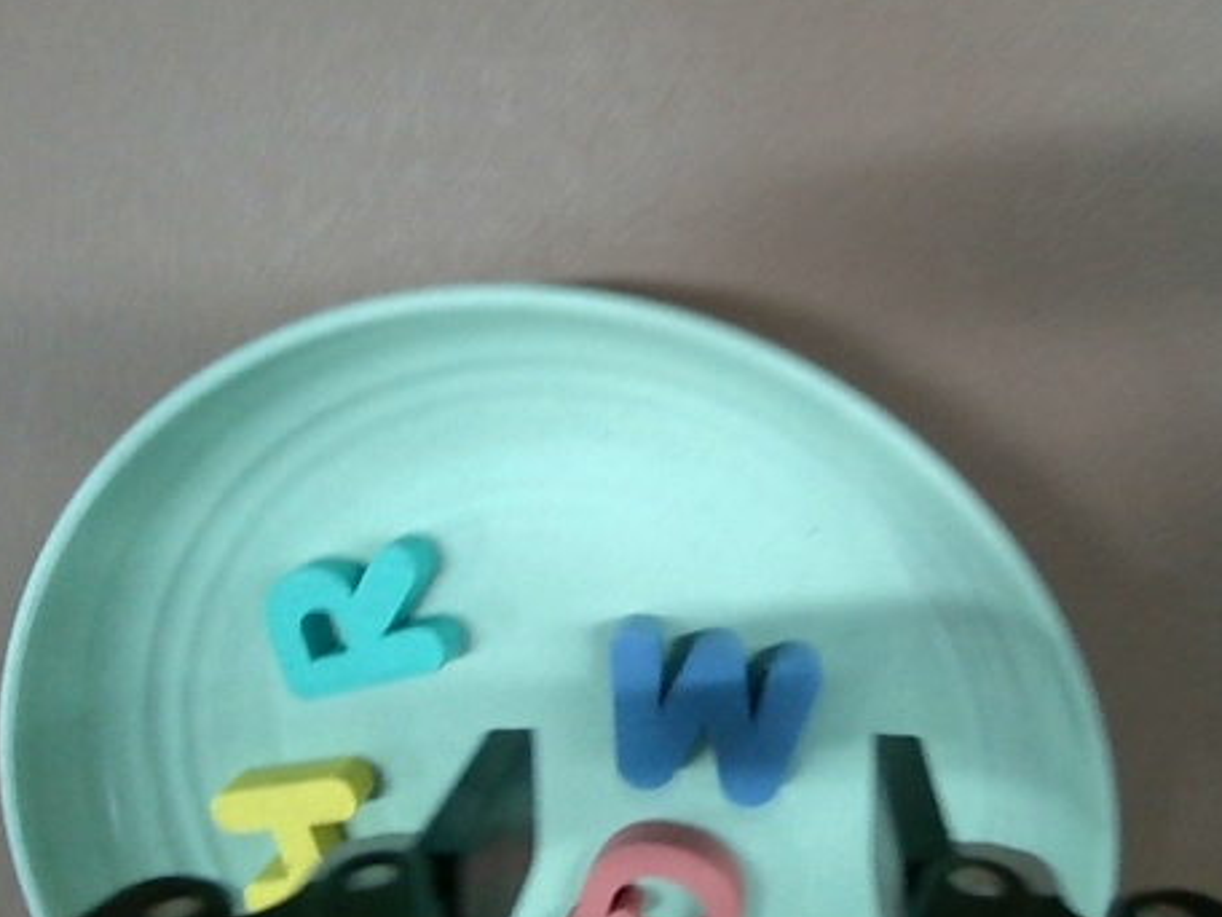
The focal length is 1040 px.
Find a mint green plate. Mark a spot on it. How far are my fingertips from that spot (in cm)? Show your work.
Where the fingertips would meet: at (701, 817), depth ≈ 16.4 cm
Mint green plate: at (606, 454), depth ≈ 18.7 cm
Ahead = object depth - fingertip depth = 18.7 - 16.4 = 2.3 cm
Right of the fingertips ≈ -1.8 cm
Down from the fingertips ≈ -5.7 cm
Straight-line distance = √(ahead² + right² + down²) = √(2.3² + (-1.8)² + (-5.7)²) = 6.4 cm
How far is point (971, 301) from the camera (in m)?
0.18
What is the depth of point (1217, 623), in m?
0.19
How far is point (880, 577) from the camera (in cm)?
18.7
